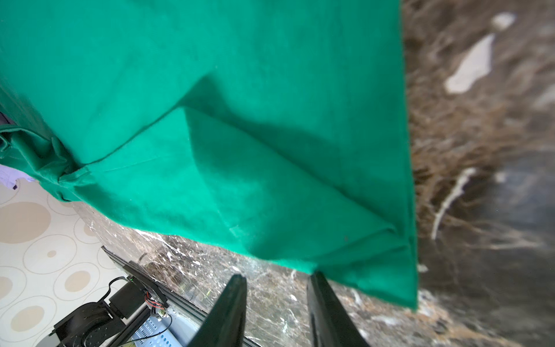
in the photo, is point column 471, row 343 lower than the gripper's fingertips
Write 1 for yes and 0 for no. 1.
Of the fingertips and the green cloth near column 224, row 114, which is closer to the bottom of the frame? The fingertips are closer to the bottom edge than the green cloth near column 224, row 114.
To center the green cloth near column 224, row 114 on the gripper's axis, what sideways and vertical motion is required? It's 0.022 metres to the left and 0.072 metres up.
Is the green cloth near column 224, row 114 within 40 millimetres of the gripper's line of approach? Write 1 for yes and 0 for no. 0
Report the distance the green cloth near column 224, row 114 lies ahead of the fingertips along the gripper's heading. Looks like 0.019 metres.
